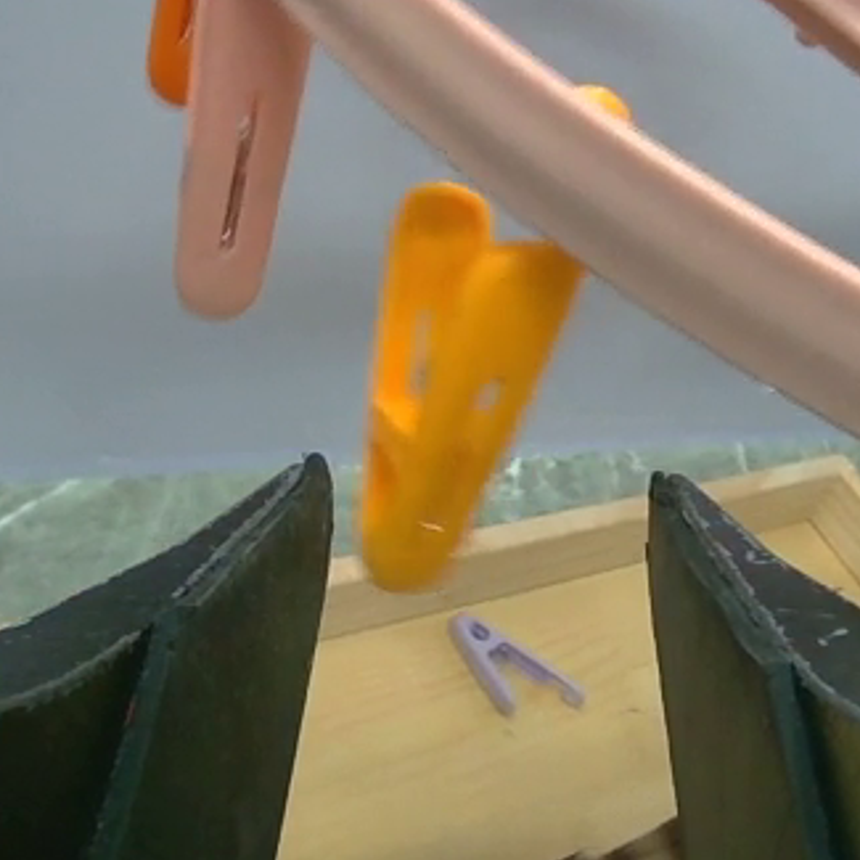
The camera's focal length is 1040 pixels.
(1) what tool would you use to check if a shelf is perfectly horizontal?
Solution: a spirit level
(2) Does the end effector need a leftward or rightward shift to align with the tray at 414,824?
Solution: left
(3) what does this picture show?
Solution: a gripper's view of colourful plastic clothespins near a pink bar, with a wooden tray underneath.
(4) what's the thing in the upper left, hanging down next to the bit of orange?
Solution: it looks like a pink plastic clothespin.
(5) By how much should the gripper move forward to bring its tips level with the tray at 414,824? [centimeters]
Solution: about 5.6cm
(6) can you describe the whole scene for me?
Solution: two dark gripper fingers reach in from the bottom corners, with plastic clothespins hanging around a pink bar above them. below there's a shallow wooden tray with another clip lying in it. the tray sits on a green marbled surface in front of a plain grey-blue background.
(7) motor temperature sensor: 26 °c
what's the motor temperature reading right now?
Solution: 26 °c
